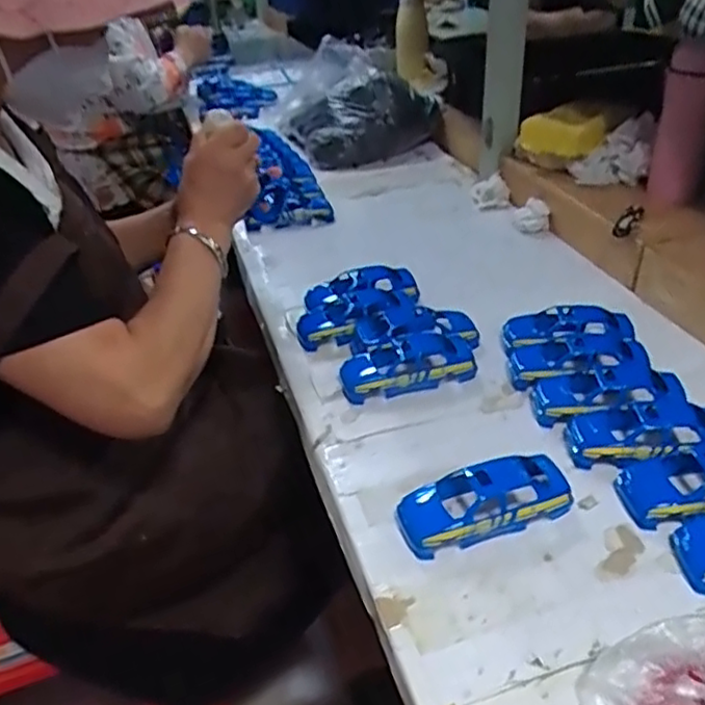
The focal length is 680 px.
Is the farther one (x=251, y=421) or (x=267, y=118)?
(x=267, y=118)

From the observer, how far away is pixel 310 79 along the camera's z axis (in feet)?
5.34

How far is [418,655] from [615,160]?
0.78 meters

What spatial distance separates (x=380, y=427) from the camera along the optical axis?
627 millimetres

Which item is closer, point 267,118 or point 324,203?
point 324,203

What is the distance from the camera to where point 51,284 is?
1.889 feet

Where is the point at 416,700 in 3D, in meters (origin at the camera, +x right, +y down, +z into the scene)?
(0.038, 0.209, 0.405)

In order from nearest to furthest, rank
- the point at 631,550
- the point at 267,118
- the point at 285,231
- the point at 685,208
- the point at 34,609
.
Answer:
the point at 631,550, the point at 34,609, the point at 685,208, the point at 285,231, the point at 267,118

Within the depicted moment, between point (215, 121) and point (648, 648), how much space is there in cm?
64.1

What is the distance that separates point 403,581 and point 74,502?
37.4 cm

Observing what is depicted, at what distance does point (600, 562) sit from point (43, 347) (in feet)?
1.49

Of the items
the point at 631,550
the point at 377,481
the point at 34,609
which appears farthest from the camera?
the point at 34,609

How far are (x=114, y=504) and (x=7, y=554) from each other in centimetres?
11.8

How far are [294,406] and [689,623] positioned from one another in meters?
0.41

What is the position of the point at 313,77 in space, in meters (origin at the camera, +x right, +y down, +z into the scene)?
(-0.090, -0.639, 1.606)

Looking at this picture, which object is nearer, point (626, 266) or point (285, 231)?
point (626, 266)

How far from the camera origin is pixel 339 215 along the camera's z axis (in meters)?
1.11

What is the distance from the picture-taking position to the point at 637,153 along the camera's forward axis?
93.3 centimetres

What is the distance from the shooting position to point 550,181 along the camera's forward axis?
1015mm

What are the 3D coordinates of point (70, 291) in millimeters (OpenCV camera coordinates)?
(-238, -51, 586)

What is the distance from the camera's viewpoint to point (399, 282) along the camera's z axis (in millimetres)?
816

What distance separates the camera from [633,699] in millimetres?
380

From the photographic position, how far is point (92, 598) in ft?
2.54
